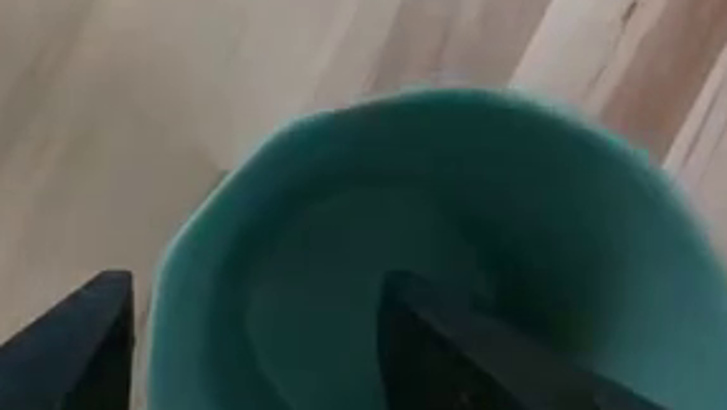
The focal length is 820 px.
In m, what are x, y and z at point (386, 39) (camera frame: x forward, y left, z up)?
(0.224, -0.005, 0.044)

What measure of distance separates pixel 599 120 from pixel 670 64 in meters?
0.02

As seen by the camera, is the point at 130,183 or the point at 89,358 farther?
the point at 130,183

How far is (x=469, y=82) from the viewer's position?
8.94 inches

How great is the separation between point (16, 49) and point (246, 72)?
0.07 metres

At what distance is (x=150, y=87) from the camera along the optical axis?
0.711ft

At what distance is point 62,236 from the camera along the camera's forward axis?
0.701 ft

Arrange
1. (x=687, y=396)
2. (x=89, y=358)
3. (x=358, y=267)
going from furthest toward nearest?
(x=358, y=267)
(x=687, y=396)
(x=89, y=358)

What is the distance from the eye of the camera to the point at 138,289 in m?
0.22

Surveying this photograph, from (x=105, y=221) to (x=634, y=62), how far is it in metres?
0.15

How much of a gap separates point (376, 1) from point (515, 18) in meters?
0.04

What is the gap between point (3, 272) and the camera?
0.21 m

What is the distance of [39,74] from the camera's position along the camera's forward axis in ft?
0.70

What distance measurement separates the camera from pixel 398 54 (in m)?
0.22

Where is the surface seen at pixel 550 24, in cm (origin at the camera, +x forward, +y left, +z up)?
(22.9, -4.8, 4.8)

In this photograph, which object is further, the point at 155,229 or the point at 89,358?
the point at 155,229

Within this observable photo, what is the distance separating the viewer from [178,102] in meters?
0.22

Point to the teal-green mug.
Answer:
(353, 299)
